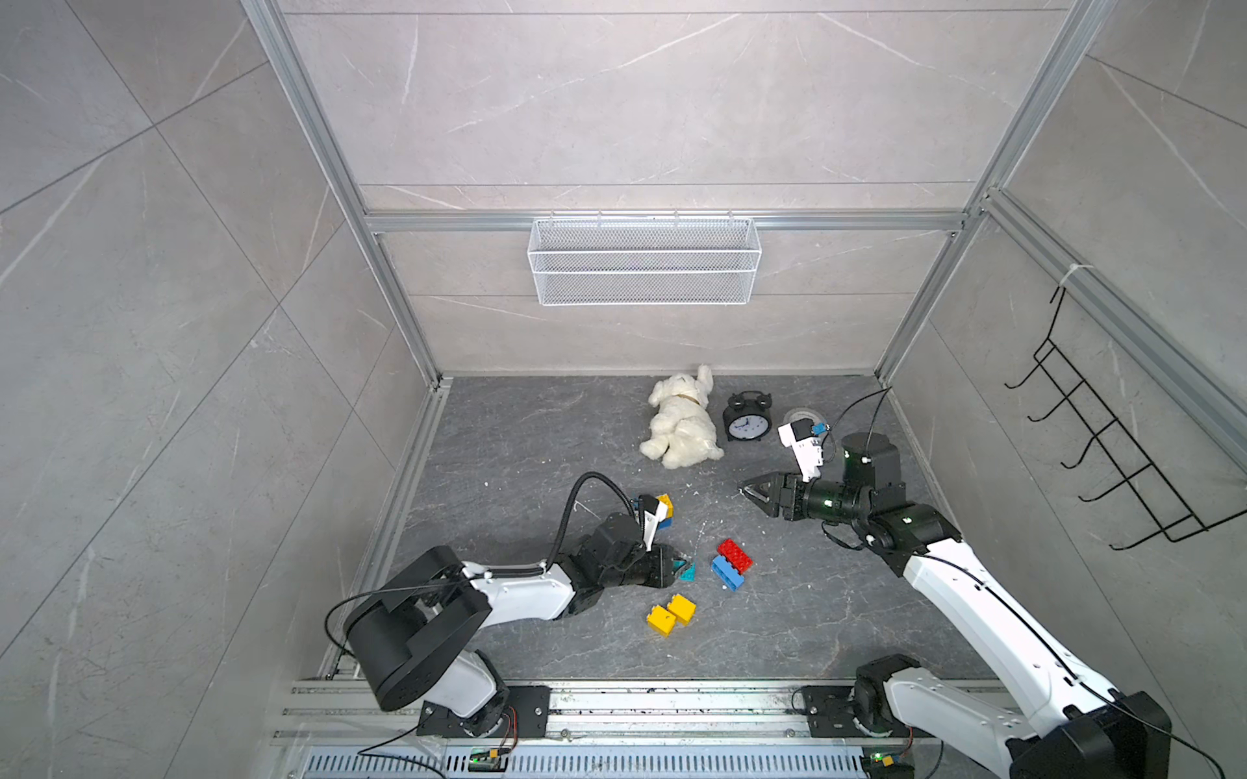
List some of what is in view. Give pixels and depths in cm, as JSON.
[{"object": "yellow lego brick", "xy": [663, 620], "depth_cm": 81.8}, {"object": "yellow lego brick", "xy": [684, 610], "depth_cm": 83.1}]
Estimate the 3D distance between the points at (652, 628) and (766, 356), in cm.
73.9
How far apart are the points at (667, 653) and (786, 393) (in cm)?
68.6
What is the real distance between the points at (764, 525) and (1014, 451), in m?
0.470
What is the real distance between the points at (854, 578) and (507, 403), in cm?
85.6
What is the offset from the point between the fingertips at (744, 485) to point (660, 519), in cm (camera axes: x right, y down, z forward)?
-13.2, 6.4, 4.4
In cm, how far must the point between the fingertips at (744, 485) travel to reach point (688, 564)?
17.8
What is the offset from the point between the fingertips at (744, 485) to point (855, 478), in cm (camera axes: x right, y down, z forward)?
11.0, -3.0, -14.5
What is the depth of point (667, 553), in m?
0.753
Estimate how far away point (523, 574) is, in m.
0.569
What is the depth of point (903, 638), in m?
0.827
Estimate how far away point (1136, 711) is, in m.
0.388
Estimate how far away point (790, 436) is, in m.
0.707
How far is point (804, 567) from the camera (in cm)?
90.9
